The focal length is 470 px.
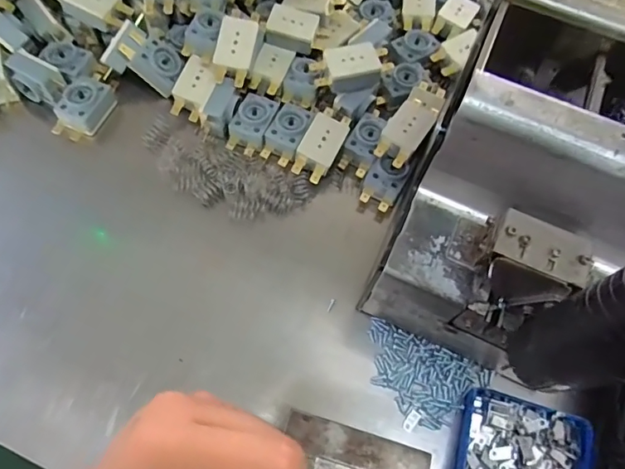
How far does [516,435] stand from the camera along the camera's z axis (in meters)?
0.277

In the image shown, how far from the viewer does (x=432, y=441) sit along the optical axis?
0.277 metres

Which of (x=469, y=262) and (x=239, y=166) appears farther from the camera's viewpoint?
(x=239, y=166)

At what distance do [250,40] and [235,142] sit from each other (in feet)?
0.246

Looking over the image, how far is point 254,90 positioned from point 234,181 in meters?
0.081

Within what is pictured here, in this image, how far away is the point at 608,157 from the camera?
0.642 ft

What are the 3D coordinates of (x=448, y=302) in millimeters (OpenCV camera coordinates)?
(67, 33, 234)

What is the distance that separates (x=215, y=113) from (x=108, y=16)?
0.113m

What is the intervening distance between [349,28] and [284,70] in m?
0.067

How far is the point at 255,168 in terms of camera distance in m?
0.347

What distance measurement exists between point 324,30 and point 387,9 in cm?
6.3

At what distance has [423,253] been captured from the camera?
0.794ft

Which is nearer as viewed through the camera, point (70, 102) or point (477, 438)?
point (477, 438)

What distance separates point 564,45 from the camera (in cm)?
28.4

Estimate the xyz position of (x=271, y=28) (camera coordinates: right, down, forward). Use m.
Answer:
(-0.032, -0.159, 0.367)

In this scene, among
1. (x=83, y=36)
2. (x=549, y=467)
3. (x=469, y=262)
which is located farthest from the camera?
(x=83, y=36)

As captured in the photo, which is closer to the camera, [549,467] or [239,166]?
[549,467]

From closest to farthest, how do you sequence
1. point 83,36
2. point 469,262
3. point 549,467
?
point 469,262 < point 549,467 < point 83,36

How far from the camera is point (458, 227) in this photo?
0.817 ft

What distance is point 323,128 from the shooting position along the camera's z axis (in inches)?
13.48

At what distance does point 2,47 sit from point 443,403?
39.8 cm

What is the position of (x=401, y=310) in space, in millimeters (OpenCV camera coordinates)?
(51, 43, 270)

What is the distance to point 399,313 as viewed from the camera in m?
0.275
